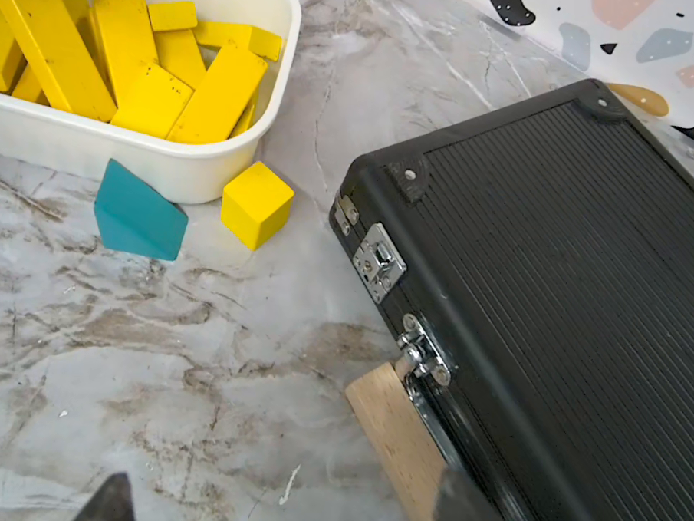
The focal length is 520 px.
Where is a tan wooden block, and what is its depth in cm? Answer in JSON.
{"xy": [399, 432], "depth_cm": 24.9}
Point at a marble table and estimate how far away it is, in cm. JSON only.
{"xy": [7, 384], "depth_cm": 24.2}
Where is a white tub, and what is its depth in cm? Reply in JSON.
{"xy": [54, 138], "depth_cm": 26.4}
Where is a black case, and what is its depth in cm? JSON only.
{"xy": [676, 344], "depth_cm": 24.8}
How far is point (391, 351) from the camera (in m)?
0.286
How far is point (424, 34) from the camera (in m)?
0.437
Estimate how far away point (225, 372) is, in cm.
26.3
